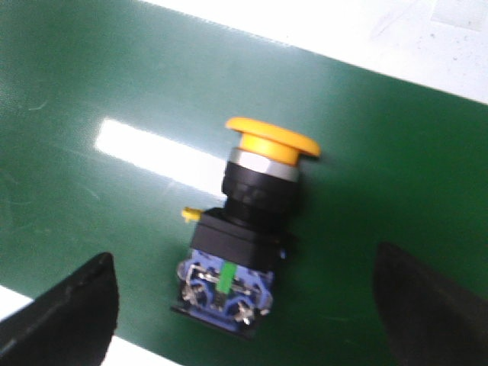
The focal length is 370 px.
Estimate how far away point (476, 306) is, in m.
0.08
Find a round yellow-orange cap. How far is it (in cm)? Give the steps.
Pixel: (268, 140)
Edge pixels: (226, 126), (314, 156)
Apparent size = √((314 - 226)² + (156 - 126)²) = 93 px
Real size ≈ 3.8 cm
Distance from the camera = focal length × real size / apparent size = 370 × 3.8 / 93 = 15.1 cm
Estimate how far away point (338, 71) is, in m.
0.17
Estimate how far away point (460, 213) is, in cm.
15.8
